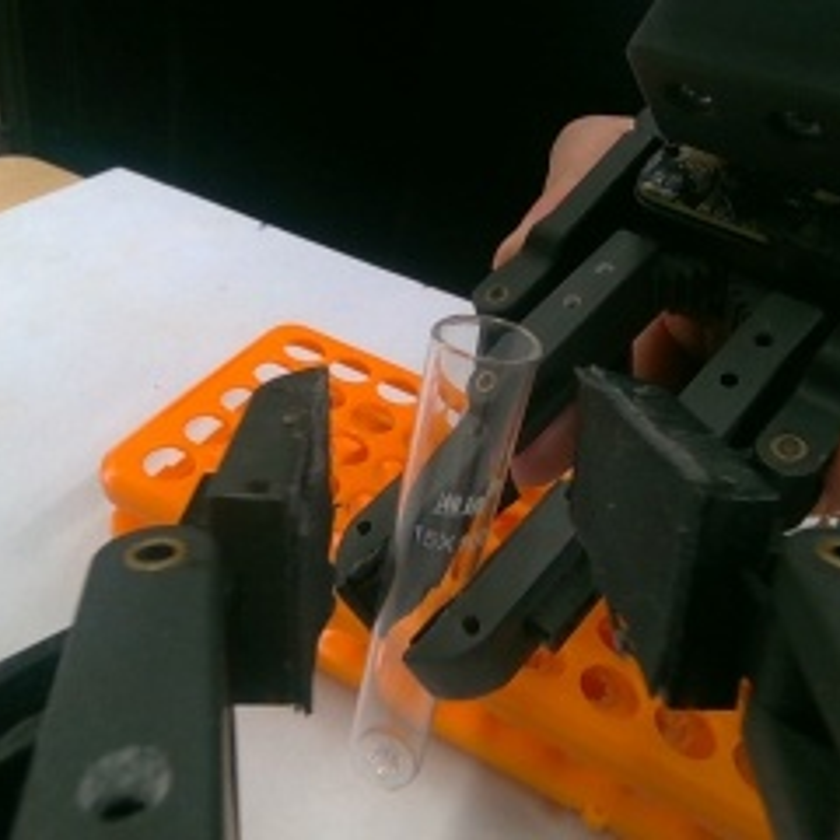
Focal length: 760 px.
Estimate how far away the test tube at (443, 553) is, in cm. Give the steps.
Real span ≈ 1.4 cm
Opposite edges: (393, 540), (478, 563)
Span in pixels = √((478 − 393)² + (563 − 540)²) = 88 px
Distance from the camera = focal length × real span ÷ span in pixels = 760 × 1.4 ÷ 88 = 12.1 cm
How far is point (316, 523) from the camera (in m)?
0.085
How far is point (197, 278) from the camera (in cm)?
44.9
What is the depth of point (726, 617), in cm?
7.4
